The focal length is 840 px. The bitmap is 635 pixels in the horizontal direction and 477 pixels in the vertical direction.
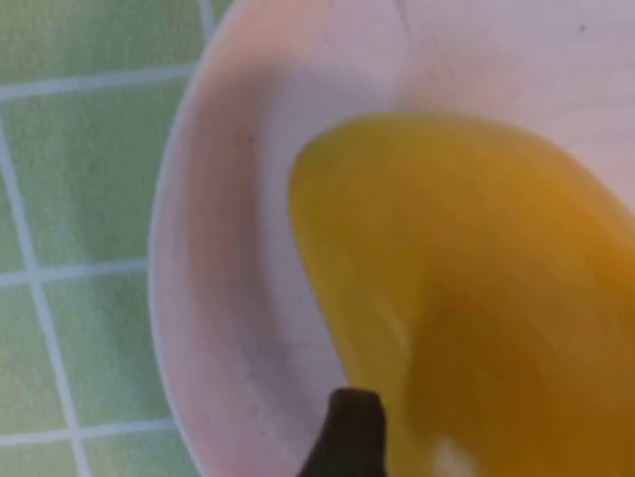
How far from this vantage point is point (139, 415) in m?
0.198

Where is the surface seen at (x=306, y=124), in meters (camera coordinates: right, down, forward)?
(-0.002, -0.024, 0.176)

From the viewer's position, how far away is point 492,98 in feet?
0.565

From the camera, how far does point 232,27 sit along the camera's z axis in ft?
0.511

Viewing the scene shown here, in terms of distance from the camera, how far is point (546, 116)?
0.566 ft

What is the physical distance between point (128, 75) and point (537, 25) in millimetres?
84

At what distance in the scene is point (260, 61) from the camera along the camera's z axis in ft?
0.550

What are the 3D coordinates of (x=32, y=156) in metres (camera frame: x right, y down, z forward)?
(-0.062, -0.018, 0.184)

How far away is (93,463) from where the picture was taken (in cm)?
20.2

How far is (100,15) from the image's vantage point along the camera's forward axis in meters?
0.176

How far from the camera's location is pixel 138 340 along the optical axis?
193 millimetres

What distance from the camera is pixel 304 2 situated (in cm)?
16.5

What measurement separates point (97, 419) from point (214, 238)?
2.25 inches

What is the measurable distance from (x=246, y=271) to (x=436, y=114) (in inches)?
2.06

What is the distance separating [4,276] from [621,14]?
14.2 cm

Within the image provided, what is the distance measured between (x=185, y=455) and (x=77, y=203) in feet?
0.213

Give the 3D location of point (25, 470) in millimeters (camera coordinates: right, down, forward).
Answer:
(-71, 57, 203)

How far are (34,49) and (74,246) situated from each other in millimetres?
43
